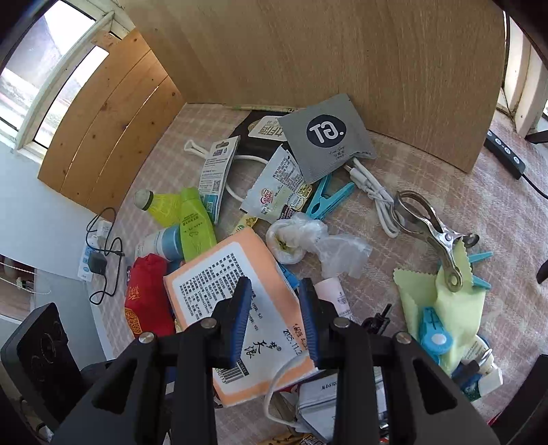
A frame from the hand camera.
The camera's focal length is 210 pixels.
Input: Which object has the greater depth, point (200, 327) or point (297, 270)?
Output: point (297, 270)
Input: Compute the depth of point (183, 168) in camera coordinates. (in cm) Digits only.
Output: 32.0
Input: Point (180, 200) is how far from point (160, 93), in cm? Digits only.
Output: 35.6
